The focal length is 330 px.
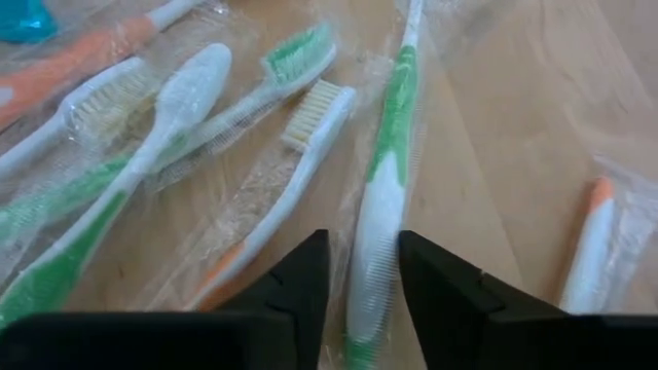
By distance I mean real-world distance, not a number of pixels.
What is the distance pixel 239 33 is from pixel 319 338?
106mm

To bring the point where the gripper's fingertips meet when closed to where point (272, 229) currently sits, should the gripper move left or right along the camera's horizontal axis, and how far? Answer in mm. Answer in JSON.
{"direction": "left", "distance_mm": 27}

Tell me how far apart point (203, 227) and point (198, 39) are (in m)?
0.066

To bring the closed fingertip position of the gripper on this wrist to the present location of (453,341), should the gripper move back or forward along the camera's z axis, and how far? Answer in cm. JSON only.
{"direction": "back", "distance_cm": 4.0}

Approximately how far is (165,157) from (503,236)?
0.112 meters

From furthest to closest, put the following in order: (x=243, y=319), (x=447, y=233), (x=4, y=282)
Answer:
(x=447, y=233), (x=4, y=282), (x=243, y=319)

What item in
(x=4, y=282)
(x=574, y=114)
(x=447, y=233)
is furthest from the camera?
(x=574, y=114)

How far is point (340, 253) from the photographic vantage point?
0.345 feet

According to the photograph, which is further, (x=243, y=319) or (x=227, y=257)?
(x=227, y=257)

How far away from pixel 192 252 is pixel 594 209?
0.138m

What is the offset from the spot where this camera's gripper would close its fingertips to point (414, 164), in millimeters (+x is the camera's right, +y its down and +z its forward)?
(19, -26, 8)

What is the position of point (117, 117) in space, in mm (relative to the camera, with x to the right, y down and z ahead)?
(-64, -21, 100)

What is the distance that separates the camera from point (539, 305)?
2.38 inches

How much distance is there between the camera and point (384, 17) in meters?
0.132

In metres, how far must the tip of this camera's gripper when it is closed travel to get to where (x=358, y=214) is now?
0.010

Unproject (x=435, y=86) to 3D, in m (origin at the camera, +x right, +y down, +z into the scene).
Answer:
(0.040, -0.038, 0.127)

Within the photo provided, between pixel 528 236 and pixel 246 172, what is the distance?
0.323 feet

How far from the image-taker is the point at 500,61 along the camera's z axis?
0.134 m

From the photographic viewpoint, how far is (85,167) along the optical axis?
9.4cm

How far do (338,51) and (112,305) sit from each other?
109mm

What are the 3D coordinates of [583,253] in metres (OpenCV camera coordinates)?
(0.088, 0.023, 0.114)

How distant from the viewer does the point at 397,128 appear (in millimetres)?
115

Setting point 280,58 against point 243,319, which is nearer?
point 243,319

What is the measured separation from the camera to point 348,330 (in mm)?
97

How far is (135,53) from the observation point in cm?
10.9

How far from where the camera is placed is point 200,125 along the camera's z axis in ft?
0.337

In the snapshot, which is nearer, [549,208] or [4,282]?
[4,282]
